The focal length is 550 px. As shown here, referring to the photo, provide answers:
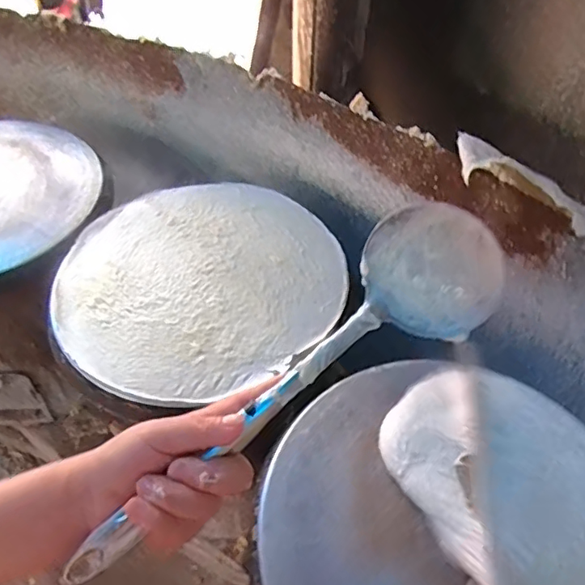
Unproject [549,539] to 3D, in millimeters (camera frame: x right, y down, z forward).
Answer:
(241, 231, 500)

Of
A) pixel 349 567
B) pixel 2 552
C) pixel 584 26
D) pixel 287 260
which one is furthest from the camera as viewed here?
pixel 584 26

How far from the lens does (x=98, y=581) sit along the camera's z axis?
4.400ft

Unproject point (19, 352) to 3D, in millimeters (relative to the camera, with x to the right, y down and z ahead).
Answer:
(-436, 96, 876)

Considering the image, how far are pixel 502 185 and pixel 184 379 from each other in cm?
44.3

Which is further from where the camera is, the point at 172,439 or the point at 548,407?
the point at 548,407

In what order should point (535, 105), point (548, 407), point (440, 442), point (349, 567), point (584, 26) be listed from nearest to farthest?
point (349, 567) → point (440, 442) → point (548, 407) → point (584, 26) → point (535, 105)

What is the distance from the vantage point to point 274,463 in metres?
0.557

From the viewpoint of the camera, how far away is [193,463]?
13.02 inches

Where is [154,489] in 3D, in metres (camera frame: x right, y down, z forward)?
(-0.080, 0.115, 0.318)

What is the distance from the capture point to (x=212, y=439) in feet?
1.082

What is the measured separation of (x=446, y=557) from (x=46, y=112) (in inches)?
43.13

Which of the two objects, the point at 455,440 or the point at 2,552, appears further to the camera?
the point at 455,440

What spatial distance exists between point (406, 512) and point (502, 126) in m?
0.991

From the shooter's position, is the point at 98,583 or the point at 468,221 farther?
the point at 98,583

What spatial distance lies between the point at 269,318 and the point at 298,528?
251mm

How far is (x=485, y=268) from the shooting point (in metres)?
0.356

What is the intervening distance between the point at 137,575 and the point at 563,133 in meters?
1.382

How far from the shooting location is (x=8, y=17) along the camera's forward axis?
0.964m

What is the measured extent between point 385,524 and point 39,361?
0.649 meters

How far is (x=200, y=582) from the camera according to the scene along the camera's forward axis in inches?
50.92

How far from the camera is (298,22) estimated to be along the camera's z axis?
0.920 metres

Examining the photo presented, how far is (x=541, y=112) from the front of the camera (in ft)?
3.593
